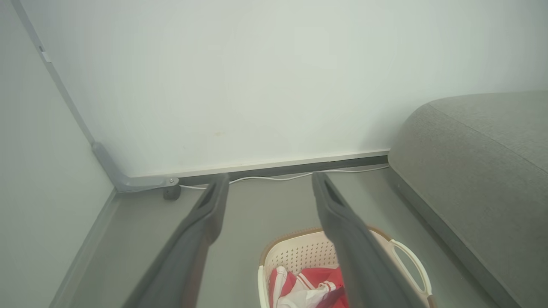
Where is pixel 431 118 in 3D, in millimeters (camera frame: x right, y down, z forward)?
(422, -123, 555)

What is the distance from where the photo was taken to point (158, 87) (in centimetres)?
57.6

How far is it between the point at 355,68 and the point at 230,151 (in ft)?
1.605

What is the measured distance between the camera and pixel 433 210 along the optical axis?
1.788 feet

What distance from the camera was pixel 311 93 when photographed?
2.171 ft

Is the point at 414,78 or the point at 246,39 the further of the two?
the point at 414,78

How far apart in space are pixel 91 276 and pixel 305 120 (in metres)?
0.779

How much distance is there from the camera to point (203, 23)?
1.639 feet

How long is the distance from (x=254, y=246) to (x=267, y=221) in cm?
9.4

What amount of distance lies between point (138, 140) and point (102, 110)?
12.7cm

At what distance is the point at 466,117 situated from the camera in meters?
0.484

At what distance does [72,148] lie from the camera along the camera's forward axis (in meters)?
0.531

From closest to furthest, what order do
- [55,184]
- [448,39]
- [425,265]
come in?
[55,184] → [425,265] → [448,39]

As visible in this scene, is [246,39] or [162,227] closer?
[246,39]

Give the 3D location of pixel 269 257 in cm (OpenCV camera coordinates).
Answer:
(-1.4, 19.7, 43.1)

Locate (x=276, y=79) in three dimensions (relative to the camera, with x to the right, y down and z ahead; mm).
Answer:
(2, -249, 616)

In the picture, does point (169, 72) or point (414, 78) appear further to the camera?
point (414, 78)

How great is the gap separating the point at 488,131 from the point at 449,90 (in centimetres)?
39.3

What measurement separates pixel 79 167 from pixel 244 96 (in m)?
0.505

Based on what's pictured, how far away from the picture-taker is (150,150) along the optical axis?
695mm

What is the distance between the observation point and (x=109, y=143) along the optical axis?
2.133 feet

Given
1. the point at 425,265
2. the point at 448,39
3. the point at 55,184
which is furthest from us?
the point at 448,39

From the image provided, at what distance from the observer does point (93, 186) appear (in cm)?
59.4
